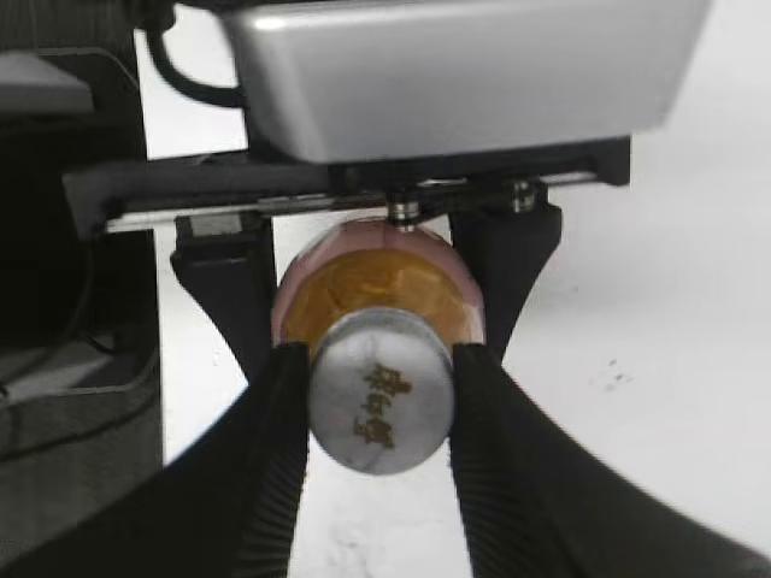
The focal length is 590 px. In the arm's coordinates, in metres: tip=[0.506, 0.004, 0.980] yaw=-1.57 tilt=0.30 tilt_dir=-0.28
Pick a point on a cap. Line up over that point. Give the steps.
Cap: at (381, 402)
Where the gripper would land: (382, 390)
Offset right in the picture ≈ -0.001 m
Offset up in the picture ≈ -0.001 m
Picture right, in the arm's axes = (cos(yaw), sin(yaw)) = (cos(-1.57), sin(-1.57)) = (0.001, -1.000)
Picture up, in the arm's axes = (-sin(yaw), cos(yaw)) = (1.000, 0.001)
Move = offset right × picture right + offset up × picture up = -0.001 × (0.001, -1.000) + (-0.001) × (1.000, 0.001) = (-0.001, 0.001) m
New position = tip + move = (0.506, 0.004) + (-0.001, 0.001) = (0.505, 0.005) m
Distance to move = √((-0.001)² + 0.001²) = 0.001 m
Already lined up (within 0.02 m)? 0.001 < 0.02, so yes
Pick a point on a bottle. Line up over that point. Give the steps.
Bottle: at (378, 298)
Where the gripper would land: (382, 390)
Offset right in the picture ≈ 0.001 m
Offset up in the picture ≈ 0.015 m
Picture right, in the arm's axes = (cos(yaw), sin(yaw)) = (cos(-1.57), sin(-1.57)) = (0.001, -1.000)
Picture up, in the arm's axes = (-sin(yaw), cos(yaw)) = (1.000, 0.001)
Move = offset right × picture right + offset up × picture up = 0.001 × (0.001, -1.000) + 0.015 × (1.000, 0.001) = (0.015, -0.001) m
New position = tip + move = (0.506, 0.004) + (0.015, -0.001) = (0.521, 0.003) m
Distance to move = √(0.015² + (-0.001)²) = 0.015 m
Already lined up (within 0.02 m)? 0.015 < 0.02, so yes
